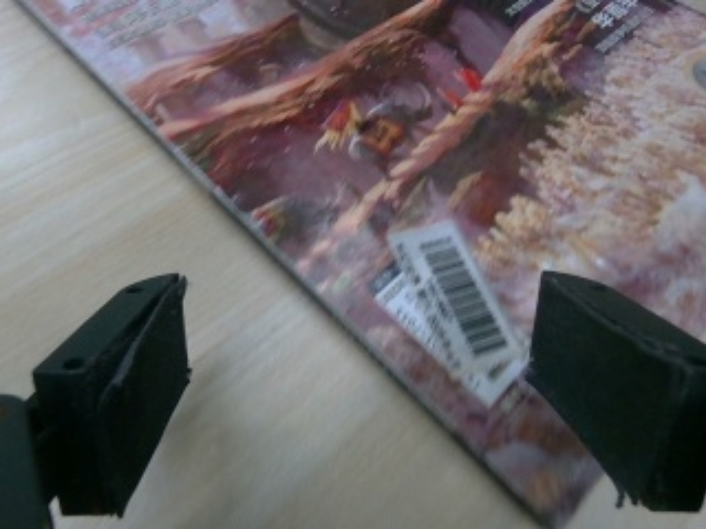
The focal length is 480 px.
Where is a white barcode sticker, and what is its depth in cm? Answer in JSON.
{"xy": [451, 314], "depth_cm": 12.0}
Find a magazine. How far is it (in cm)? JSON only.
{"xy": [451, 146], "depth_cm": 14.4}
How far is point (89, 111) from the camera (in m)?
0.152
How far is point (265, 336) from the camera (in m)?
0.118
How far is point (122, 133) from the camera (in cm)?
14.8
